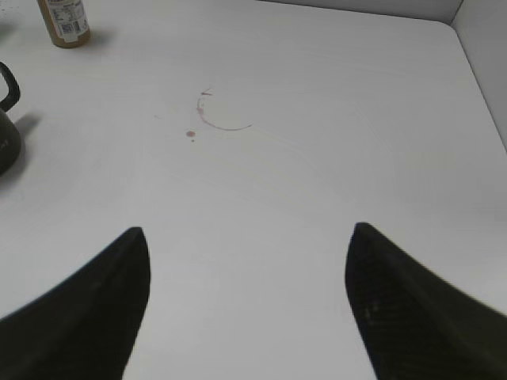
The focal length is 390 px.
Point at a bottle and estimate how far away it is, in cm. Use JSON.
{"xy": [64, 16], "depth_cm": 48.0}
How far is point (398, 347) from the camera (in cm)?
8.8
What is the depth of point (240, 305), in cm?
32.4
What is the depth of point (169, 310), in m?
0.318
